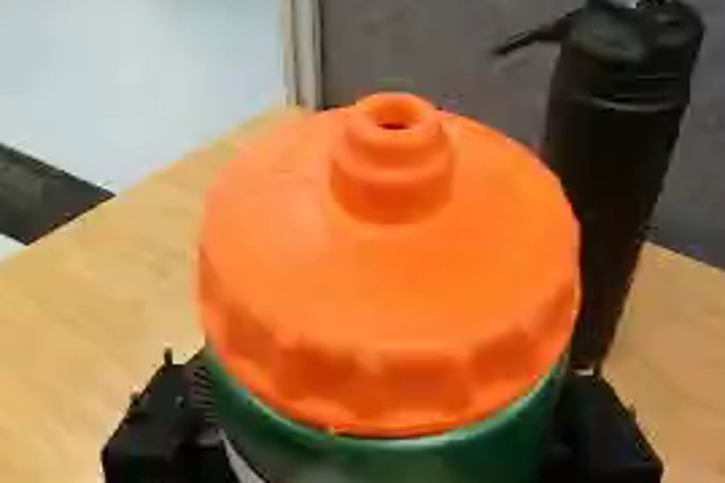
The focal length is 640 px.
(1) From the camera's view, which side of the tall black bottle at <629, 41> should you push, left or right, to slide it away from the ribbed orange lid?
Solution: Left
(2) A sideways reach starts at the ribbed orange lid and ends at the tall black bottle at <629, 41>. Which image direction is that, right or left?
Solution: Right
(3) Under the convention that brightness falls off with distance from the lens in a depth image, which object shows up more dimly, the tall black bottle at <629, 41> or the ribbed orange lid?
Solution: The tall black bottle
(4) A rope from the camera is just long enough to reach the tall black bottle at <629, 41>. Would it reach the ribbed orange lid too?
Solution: Yes
